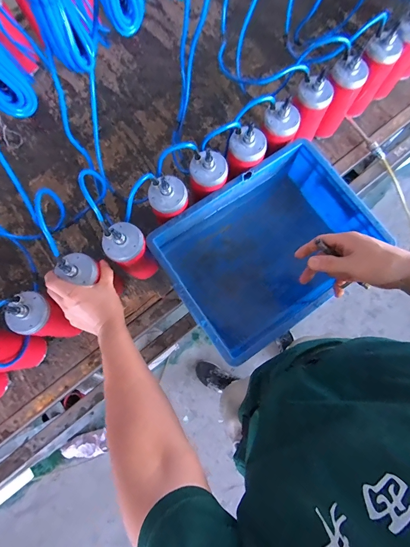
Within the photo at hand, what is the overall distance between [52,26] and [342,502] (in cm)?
57.3

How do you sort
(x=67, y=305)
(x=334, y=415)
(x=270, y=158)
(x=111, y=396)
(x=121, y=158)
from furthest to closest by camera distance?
(x=121, y=158)
(x=270, y=158)
(x=67, y=305)
(x=111, y=396)
(x=334, y=415)

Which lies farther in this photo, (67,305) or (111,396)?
(67,305)

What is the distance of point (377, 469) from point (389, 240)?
1.562ft

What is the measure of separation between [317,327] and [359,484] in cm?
130.9

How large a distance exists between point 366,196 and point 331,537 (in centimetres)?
165.0

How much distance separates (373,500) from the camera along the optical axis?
181 mm

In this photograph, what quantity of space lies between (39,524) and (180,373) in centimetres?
90.4

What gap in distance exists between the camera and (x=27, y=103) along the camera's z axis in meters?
0.401

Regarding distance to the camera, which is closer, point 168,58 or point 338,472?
point 338,472

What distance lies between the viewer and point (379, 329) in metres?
1.415

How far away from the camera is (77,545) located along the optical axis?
1254 millimetres

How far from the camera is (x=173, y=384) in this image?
1.376 meters

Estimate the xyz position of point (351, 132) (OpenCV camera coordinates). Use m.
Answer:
(0.389, -0.374, 0.744)

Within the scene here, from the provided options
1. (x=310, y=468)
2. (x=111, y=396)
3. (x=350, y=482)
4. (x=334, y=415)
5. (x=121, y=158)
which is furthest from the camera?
(x=121, y=158)

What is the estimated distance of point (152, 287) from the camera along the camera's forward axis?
2.222ft

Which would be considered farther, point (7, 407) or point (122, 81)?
point (122, 81)

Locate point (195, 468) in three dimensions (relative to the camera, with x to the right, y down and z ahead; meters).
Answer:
(-0.011, 0.229, 0.329)

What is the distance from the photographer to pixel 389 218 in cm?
156.0

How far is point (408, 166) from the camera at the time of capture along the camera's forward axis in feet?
5.152

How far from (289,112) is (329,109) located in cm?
31.6

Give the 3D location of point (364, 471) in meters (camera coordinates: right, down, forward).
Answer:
(0.113, 0.141, 0.199)

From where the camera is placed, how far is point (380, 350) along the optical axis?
0.355 meters
